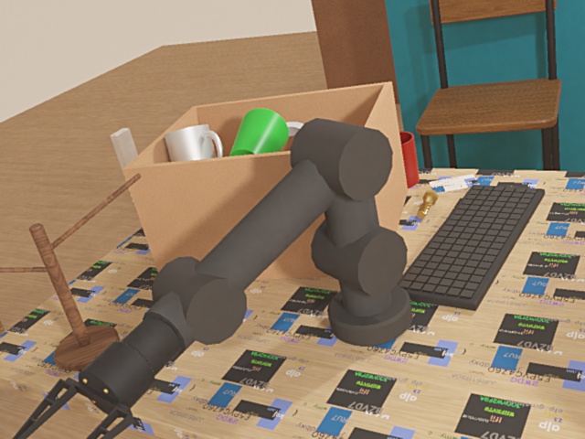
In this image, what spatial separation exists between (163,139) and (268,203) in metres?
0.435

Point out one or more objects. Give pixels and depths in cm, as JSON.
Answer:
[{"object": "cup", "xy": [260, 133], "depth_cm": 112.9}, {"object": "card", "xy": [453, 183], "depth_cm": 131.3}]

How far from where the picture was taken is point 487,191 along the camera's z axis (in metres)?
1.219

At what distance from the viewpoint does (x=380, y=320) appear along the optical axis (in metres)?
0.916

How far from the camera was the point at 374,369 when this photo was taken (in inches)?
34.81

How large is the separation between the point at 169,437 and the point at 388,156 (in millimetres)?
457

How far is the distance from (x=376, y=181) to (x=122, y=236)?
7.948 feet

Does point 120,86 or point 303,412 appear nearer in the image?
point 303,412

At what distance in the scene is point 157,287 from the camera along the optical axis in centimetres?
89.6

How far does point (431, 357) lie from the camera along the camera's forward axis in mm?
883

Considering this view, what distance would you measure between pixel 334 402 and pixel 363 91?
2.009 ft

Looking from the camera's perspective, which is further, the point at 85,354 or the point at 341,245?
the point at 85,354

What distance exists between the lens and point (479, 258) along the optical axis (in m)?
1.033

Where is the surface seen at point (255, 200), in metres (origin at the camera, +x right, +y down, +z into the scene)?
(-0.058, -0.029, 1.073)

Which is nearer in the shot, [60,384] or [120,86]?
[60,384]

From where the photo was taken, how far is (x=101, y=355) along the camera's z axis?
787mm

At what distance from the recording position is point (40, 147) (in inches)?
184.18

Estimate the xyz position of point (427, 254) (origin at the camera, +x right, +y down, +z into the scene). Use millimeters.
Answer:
(213, 56, 1077)
